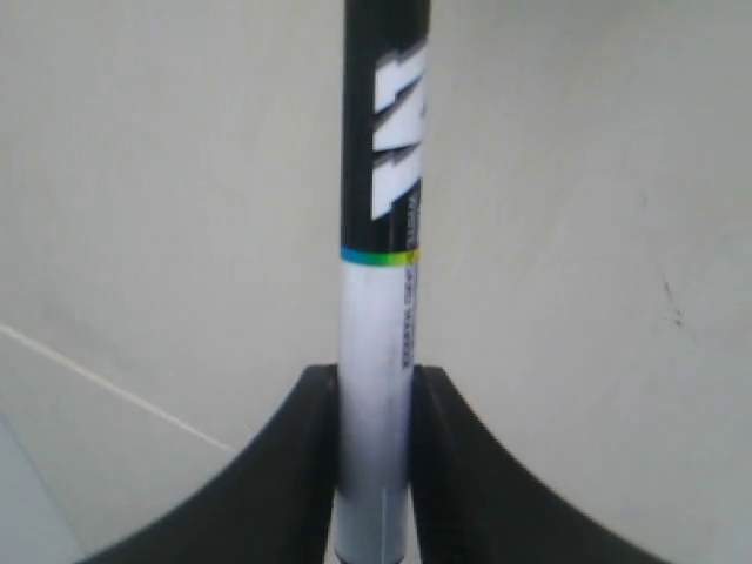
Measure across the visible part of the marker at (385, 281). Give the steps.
Real span ≈ 1.3 cm
Edges: (342, 280), (416, 282)
Apparent span = √((416 - 342)² + (282 - 280)²) = 74 px
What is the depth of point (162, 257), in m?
0.295
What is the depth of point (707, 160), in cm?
15.5
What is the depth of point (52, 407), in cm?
51.2
